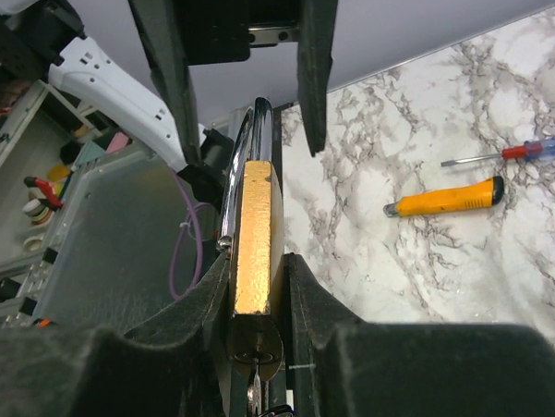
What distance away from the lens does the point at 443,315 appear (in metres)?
0.39

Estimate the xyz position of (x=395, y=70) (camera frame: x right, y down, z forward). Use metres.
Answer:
(0.217, -0.253, 0.664)

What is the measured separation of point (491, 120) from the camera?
508 millimetres

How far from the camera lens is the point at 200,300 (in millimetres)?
95

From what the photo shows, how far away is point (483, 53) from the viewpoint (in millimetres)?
594

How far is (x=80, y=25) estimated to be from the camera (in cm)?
42.5

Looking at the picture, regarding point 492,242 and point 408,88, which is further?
point 408,88

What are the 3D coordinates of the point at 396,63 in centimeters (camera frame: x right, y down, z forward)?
(22.6, -27.6, 68.6)

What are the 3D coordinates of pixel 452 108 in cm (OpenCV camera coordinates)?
(26.9, -15.4, 55.3)

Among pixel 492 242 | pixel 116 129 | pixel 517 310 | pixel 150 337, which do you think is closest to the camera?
pixel 150 337

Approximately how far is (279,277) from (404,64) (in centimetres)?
68.5

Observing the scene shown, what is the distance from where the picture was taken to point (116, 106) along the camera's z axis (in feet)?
1.46

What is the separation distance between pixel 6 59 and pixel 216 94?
42.5cm

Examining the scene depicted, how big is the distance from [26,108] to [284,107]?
2.22 meters

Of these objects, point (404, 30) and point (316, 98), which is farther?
point (404, 30)

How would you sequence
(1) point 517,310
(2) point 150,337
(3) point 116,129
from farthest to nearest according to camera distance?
(3) point 116,129, (1) point 517,310, (2) point 150,337

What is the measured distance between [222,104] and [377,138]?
37.9 centimetres

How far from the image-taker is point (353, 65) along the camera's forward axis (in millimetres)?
726

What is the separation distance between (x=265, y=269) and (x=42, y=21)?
0.46m

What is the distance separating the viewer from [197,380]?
5.8 centimetres

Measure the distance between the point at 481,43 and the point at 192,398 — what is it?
0.73 metres

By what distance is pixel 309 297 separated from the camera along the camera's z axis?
9.6 centimetres
